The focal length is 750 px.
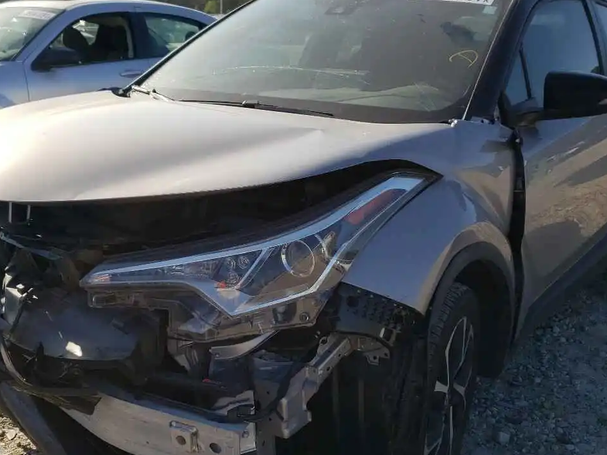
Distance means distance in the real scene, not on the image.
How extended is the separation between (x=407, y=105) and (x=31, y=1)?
5.56 meters

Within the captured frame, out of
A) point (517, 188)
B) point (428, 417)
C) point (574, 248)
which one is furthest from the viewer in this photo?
point (574, 248)

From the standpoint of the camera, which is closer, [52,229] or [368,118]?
[52,229]

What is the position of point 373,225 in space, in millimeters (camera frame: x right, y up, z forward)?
(192, 6, 2086)

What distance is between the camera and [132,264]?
1.93 metres

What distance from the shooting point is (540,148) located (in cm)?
301

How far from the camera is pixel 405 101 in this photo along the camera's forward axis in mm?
2765

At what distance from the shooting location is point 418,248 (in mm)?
2183

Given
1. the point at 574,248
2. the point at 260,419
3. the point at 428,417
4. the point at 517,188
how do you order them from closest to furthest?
the point at 260,419
the point at 428,417
the point at 517,188
the point at 574,248

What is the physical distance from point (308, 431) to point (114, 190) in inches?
34.8

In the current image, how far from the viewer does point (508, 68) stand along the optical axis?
9.55 feet

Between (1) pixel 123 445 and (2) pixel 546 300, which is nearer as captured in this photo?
(1) pixel 123 445

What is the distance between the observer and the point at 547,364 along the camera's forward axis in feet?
12.5

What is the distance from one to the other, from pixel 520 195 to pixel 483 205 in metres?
0.33

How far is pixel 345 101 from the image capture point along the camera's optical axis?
2.79 m

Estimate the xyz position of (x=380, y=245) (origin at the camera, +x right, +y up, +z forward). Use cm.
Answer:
(21, -5, 208)

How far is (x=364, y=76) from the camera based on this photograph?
9.79 ft

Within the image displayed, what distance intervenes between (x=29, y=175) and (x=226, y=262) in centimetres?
64

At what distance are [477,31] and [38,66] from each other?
4.38 metres

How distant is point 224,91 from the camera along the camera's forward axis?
304 cm

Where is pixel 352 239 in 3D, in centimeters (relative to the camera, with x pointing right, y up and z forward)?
(13, -3, 202)

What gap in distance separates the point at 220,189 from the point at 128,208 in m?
0.37

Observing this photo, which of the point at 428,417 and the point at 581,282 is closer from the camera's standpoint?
the point at 428,417
